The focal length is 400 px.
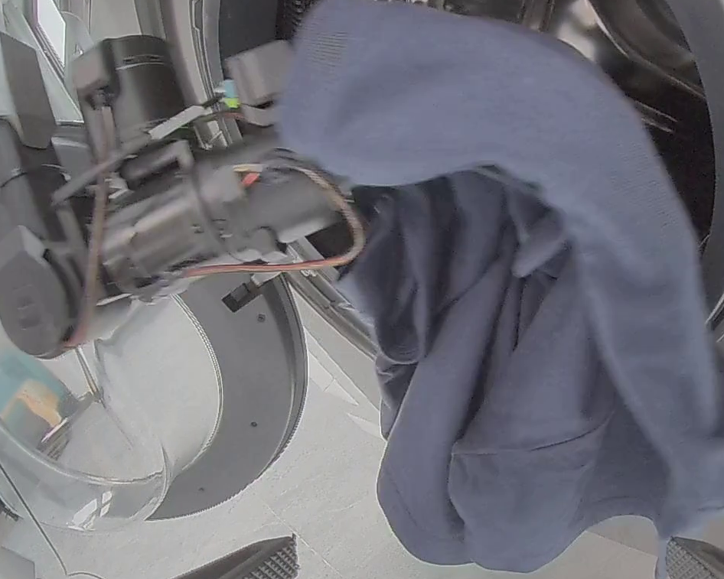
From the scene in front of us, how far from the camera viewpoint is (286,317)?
0.374m

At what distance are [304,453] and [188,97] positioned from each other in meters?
0.738

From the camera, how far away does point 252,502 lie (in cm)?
81.1

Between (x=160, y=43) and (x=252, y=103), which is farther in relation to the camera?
(x=160, y=43)

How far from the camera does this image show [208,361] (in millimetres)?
377

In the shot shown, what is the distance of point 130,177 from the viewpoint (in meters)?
0.198

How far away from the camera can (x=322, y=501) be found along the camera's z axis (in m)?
0.694

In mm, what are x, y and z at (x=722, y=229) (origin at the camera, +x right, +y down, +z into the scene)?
(113, -24, 93)

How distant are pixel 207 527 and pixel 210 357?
0.718m

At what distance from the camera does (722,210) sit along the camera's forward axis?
0.296ft

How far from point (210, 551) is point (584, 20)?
1.097 m

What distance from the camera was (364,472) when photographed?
691 millimetres

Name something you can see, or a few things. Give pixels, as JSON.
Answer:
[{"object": "navy garment", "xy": [516, 276]}]

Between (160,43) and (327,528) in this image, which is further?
(327,528)

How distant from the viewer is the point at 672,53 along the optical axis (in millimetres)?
256

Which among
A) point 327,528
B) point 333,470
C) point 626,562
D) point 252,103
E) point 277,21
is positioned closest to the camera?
point 252,103

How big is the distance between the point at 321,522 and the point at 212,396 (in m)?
0.411

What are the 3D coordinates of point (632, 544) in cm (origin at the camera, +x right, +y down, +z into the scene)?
(29.2, 28.9, 31.7)
